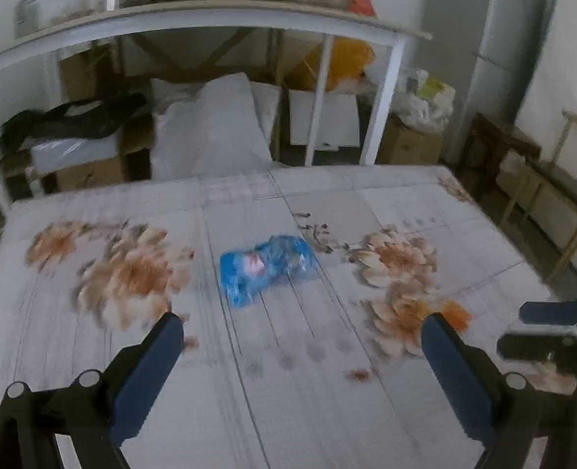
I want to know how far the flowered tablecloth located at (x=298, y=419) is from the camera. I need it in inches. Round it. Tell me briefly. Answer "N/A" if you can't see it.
That's 7 inches.

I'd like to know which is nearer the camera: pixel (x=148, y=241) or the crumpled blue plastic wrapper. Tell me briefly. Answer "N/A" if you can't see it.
Closer: the crumpled blue plastic wrapper

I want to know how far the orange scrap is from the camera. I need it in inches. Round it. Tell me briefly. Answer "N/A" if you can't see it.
That's 10 inches.

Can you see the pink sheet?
no

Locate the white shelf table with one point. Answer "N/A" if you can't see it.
(x=181, y=23)

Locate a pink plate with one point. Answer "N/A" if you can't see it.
N/A

